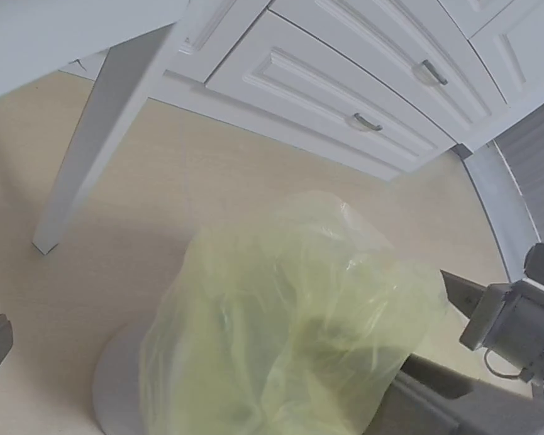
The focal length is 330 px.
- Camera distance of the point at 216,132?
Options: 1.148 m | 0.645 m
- 0.645 m
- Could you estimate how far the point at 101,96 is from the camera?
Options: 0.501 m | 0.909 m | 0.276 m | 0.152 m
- 0.152 m
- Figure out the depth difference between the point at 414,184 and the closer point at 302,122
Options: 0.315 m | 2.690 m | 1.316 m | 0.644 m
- 0.644 m
